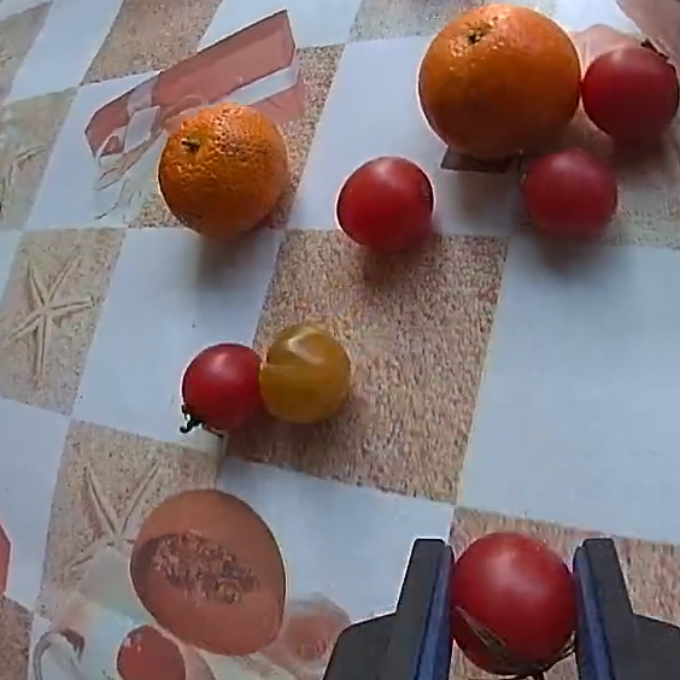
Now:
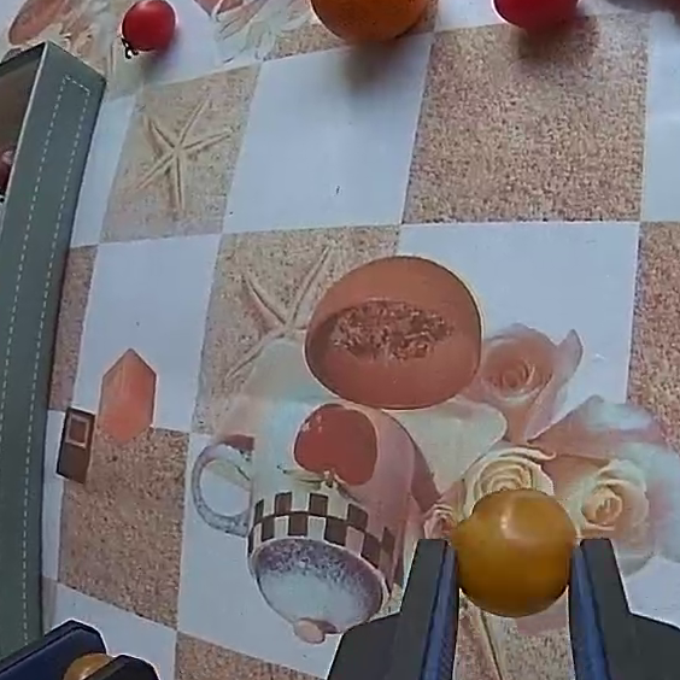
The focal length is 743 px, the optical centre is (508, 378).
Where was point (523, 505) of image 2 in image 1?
out of view
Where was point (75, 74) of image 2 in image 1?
out of view
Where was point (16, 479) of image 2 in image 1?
out of view
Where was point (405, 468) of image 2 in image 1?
out of view
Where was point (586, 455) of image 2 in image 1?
out of view
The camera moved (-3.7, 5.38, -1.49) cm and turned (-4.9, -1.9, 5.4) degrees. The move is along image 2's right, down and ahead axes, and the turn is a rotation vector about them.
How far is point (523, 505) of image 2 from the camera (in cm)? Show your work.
In image 1: out of view, so can't triangulate
Depth ≈ 12.8 cm
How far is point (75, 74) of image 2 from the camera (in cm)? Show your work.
In image 1: out of view, so can't triangulate
Depth ≈ 24.7 cm
